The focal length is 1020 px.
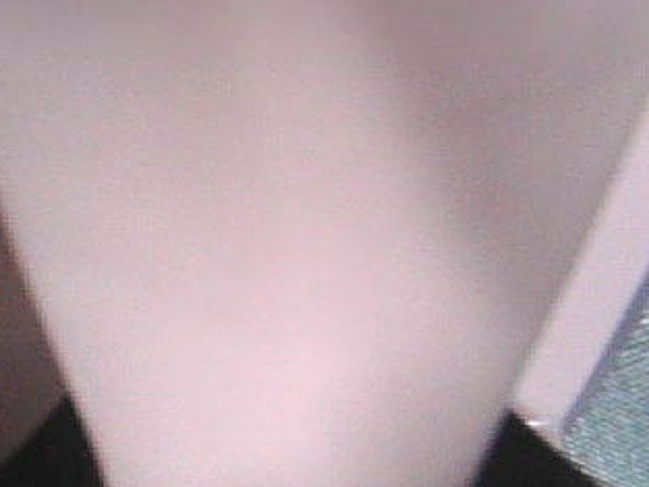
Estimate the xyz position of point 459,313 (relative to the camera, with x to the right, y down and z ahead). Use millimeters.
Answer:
(9, 5, 69)

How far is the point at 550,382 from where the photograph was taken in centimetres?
18.4

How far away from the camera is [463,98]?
0.201 ft

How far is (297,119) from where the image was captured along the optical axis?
0.060 metres

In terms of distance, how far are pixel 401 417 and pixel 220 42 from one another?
42 mm

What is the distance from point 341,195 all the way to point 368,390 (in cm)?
3.4

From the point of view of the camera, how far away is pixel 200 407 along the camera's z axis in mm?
93

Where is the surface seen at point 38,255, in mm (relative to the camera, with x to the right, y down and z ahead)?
(-20, 1, 71)

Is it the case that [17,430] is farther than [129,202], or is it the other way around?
[17,430]

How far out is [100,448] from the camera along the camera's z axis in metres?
0.086

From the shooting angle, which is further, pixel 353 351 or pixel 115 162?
pixel 353 351

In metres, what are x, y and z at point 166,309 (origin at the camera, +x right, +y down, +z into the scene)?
(-0.010, 0.004, 0.068)

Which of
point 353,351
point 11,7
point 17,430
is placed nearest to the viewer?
point 11,7

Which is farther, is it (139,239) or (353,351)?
(353,351)

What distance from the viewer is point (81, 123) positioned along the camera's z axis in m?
0.062

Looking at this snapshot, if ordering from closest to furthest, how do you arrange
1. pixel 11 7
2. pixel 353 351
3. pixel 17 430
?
pixel 11 7, pixel 353 351, pixel 17 430

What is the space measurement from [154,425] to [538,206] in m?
0.041

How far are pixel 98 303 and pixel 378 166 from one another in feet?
0.071

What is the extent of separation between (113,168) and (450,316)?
0.079 ft

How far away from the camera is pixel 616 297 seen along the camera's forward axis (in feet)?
0.553

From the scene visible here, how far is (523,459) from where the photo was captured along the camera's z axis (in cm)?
9.0

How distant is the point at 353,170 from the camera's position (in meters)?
0.063
